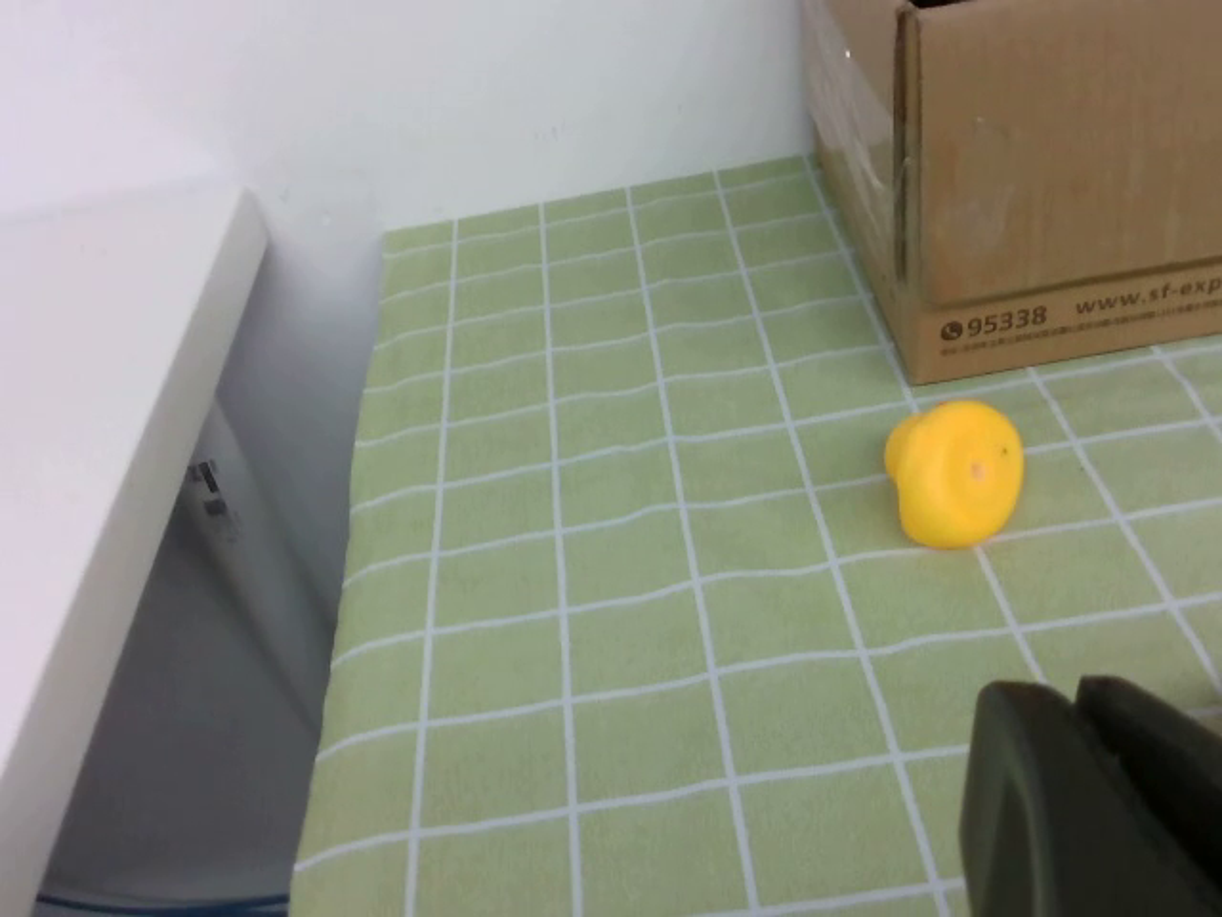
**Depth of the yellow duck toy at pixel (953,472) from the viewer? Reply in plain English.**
37.8 centimetres.

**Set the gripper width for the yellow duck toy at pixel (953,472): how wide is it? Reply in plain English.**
Approximately 4.6 centimetres.

